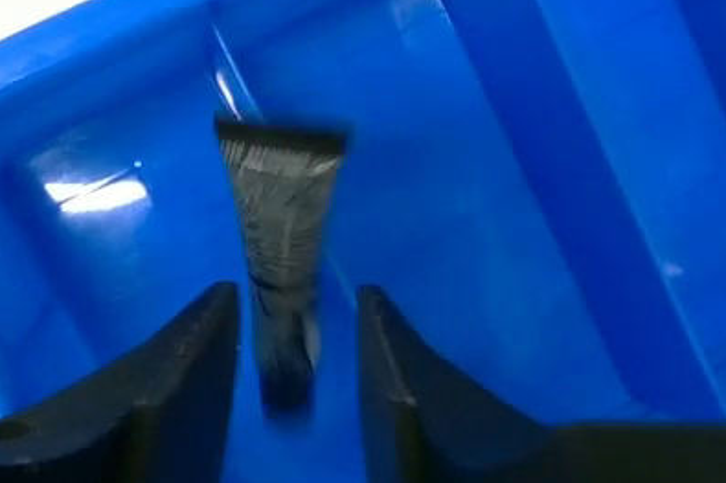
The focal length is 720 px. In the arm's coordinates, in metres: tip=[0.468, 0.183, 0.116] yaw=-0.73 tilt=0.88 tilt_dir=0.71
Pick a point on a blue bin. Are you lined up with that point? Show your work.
Blue bin: at (614, 186)
Going straight down, the gripper lands at: (295, 300)
Offset right in the picture ~ 0.098 m
Offset up in the picture ~ 0.025 m
Picture right, in the arm's axes = (cos(yaw), sin(yaw)) = (cos(-0.73), sin(-0.73)) = (0.745, -0.667)
Picture up, in the arm's axes = (-sin(yaw), cos(yaw)) = (0.667, 0.745)
Move = offset right * picture right + offset up * picture up = 0.098 * (0.745, -0.667) + 0.025 * (0.667, 0.745) = (0.090, -0.047) m
Goal = tip + move = (0.468, 0.183) + (0.090, -0.047) = (0.558, 0.136) m
Distance to move = sqrt(0.090**2 + (-0.047)**2) = 0.102 m
Lined up (within 0.02 m)? 0.102 >= 0.02, so no
